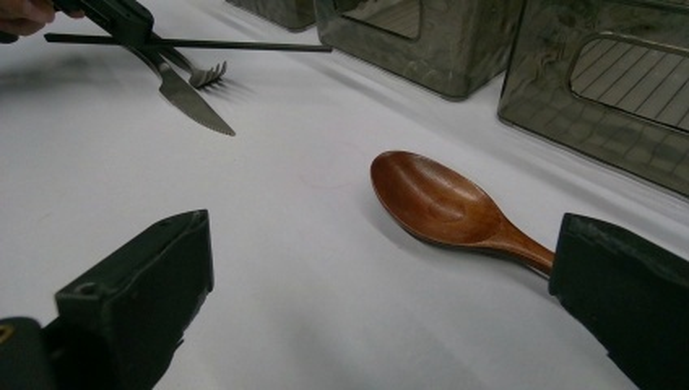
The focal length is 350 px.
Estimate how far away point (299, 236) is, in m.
0.170
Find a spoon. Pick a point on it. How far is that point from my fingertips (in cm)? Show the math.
Where the fingertips would meet: pixel (372, 215), depth ≈ 11.2 cm
Spoon: pixel (442, 208), depth ≈ 15.7 cm
Ahead = object depth - fingertip depth = 15.7 - 11.2 = 4.5 cm
Right of the fingertips ≈ 3.5 cm
Down from the fingertips ≈ 0.0 cm
Straight-line distance = √(ahead² + right² + down²) = √(4.5² + 3.5² + 0.0²) = 5.7 cm
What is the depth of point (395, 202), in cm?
16.3
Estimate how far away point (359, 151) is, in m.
0.206
